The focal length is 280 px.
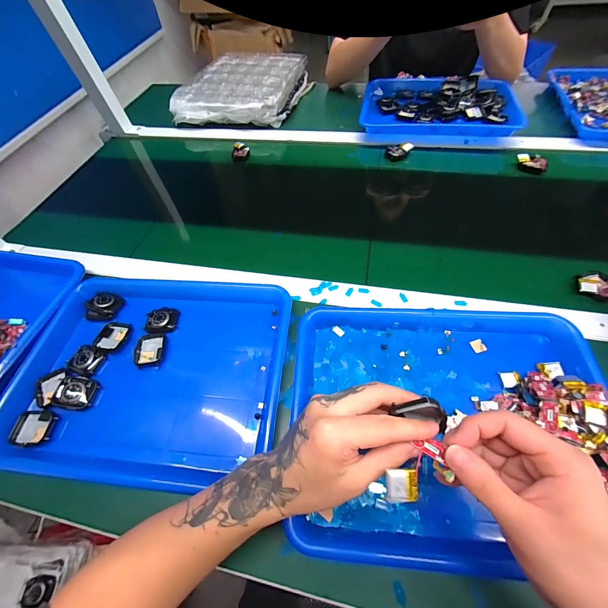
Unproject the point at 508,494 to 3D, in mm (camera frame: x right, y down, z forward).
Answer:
(129, 120, 173)

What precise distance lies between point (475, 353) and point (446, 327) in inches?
1.77

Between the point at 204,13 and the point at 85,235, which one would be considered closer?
the point at 85,235

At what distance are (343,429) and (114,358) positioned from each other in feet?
1.102

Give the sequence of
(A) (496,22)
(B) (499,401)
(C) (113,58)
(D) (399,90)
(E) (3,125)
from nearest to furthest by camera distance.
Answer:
(B) (499,401)
(A) (496,22)
(D) (399,90)
(E) (3,125)
(C) (113,58)

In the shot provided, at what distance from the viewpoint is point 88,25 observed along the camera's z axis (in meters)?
1.083

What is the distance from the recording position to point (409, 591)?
0.795 feet

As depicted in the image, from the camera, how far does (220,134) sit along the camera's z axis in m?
0.709

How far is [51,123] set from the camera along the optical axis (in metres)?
1.025

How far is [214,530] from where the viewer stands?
0.684 feet

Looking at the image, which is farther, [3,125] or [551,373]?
[3,125]

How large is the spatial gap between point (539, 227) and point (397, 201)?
82.4 centimetres

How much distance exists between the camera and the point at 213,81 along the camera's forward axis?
69.3 cm

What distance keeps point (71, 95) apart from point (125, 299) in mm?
1190

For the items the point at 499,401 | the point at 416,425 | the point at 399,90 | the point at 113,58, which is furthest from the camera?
the point at 113,58

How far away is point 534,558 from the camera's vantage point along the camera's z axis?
16.0 centimetres

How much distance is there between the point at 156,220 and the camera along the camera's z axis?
2.992 ft

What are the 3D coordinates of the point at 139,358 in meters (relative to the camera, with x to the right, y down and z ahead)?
(-0.216, 0.071, 0.361)

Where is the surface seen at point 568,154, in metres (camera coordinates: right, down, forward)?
(0.534, -0.302, 0.556)

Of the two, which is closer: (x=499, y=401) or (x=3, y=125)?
(x=499, y=401)

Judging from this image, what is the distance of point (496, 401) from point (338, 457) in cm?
22.8

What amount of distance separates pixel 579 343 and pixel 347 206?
93.0cm

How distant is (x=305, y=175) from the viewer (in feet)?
3.498
